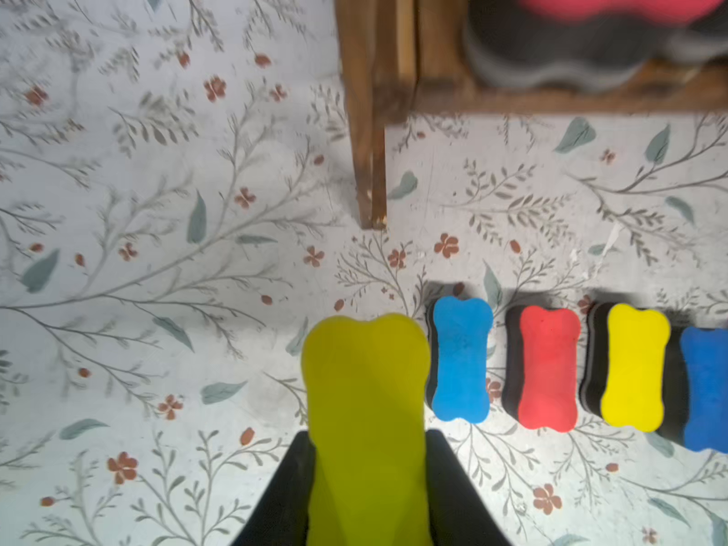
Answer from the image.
depth check: point (x=648, y=425) vs point (x=22, y=24), which is farther
Answer in a sentence.
=> Depth comparison of point (x=648, y=425) and point (x=22, y=24): the farther is point (x=22, y=24).
Measure the straight-line distance from point (x=502, y=42) to point (x=437, y=240). Give it in millimeters. A rough figure will do. Answer in a sentence.
=> Between point (x=502, y=42) and point (x=437, y=240), the distance is 160 mm.
camera to point (x=437, y=240) distance pls
Give it in millimeters. A rough figure will do. Answer in a sentence.
=> Seen from the camera, point (x=437, y=240) lies at a depth of 212 mm.
